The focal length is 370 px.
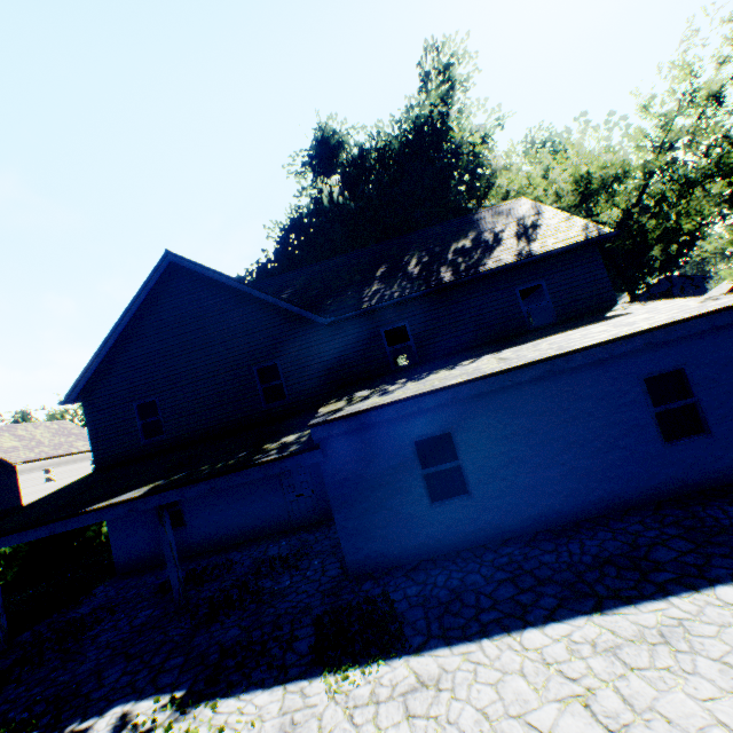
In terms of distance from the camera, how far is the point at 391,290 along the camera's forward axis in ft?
45.4

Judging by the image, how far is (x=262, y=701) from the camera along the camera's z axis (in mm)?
5062

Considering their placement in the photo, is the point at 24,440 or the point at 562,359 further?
the point at 24,440

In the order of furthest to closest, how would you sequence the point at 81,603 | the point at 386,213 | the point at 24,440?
the point at 24,440 → the point at 386,213 → the point at 81,603

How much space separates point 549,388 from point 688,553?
346cm

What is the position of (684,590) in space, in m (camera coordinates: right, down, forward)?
(4.24, 2.99, 4.89)

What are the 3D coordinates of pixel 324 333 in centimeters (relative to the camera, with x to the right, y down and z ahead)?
(-156, -122, 1368)

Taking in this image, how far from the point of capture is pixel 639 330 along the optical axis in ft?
25.2

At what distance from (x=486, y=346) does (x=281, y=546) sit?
362 inches

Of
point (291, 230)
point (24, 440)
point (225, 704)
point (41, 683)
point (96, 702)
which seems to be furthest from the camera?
point (24, 440)

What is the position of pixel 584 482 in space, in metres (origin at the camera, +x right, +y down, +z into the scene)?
(4.59, 2.44, 7.70)

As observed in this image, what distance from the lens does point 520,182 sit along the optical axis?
20.0 meters

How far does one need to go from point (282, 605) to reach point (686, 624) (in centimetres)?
677

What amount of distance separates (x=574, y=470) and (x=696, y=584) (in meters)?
2.91

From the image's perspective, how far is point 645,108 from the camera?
19.2 metres

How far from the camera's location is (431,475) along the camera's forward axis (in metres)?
8.37

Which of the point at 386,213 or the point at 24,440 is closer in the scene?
the point at 386,213

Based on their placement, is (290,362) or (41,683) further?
(290,362)

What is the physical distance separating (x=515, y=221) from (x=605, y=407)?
10985mm

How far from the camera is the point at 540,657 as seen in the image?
14.6ft

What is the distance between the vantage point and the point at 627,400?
7.74 meters

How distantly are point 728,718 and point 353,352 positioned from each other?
11504 millimetres

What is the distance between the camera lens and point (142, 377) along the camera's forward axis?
14.3 m
